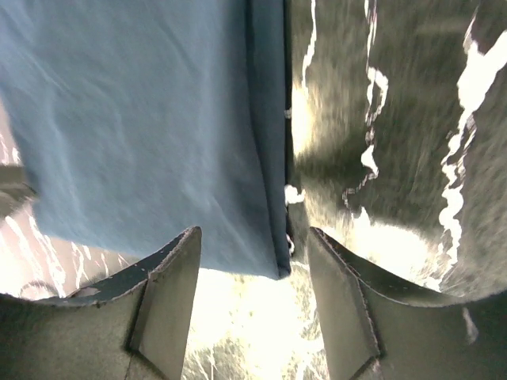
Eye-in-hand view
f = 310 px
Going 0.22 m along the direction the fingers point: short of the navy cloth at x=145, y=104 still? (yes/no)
No

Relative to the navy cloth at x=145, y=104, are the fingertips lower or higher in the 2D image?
Lower

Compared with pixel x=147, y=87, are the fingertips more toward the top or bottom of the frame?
Bottom

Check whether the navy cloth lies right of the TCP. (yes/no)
No

